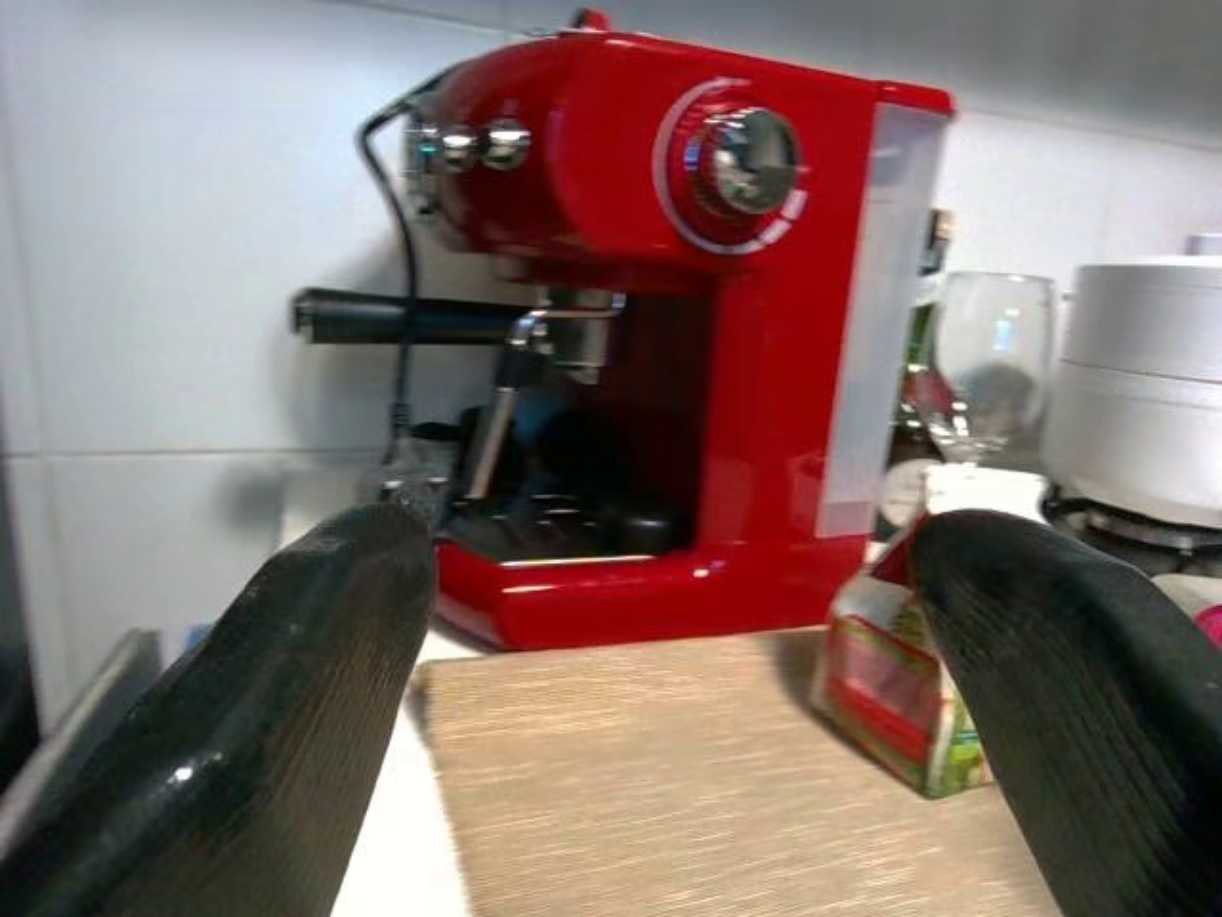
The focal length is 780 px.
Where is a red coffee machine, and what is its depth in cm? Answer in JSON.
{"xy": [722, 209], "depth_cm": 33.4}
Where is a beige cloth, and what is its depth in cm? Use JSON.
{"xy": [646, 778], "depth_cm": 27.6}
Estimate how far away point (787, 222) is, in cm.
35.5
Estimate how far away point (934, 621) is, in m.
0.097
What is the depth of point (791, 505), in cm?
39.3
